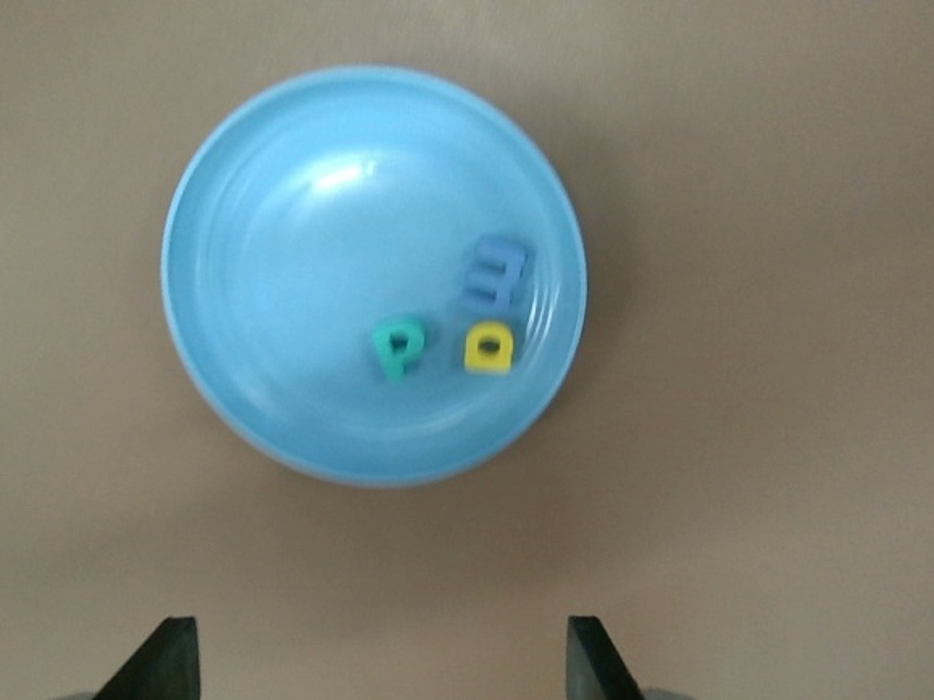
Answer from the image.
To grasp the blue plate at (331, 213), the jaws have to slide left.
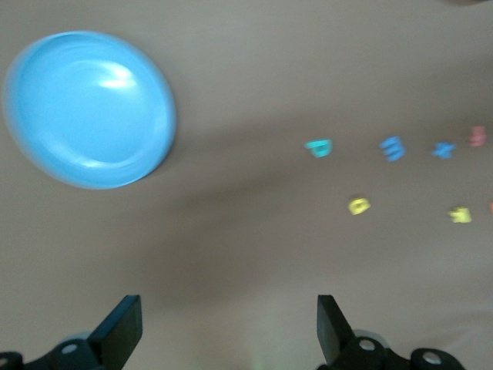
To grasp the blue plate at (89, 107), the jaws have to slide left.
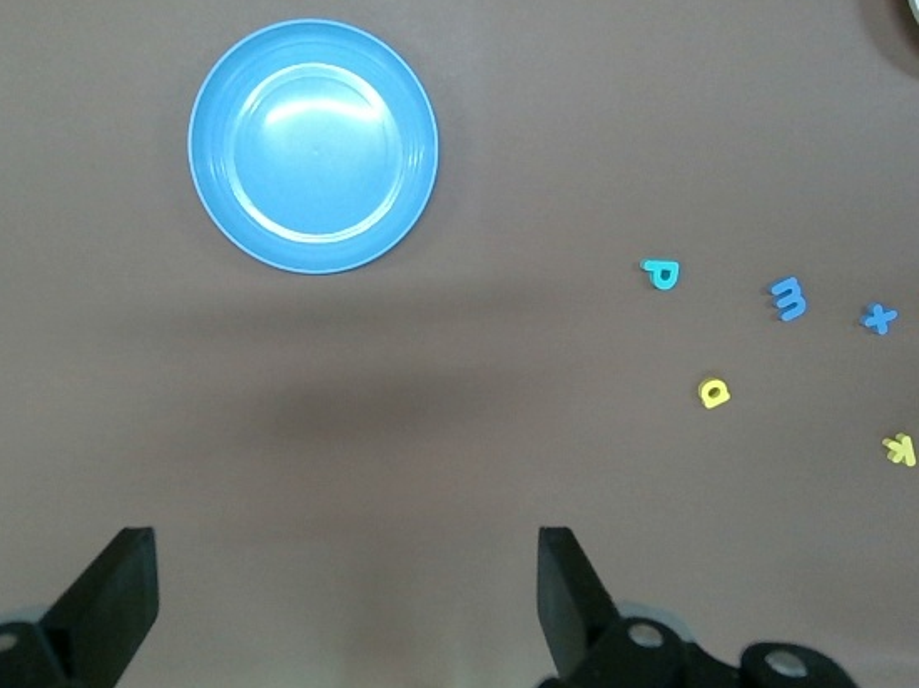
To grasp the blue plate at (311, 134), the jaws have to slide left.
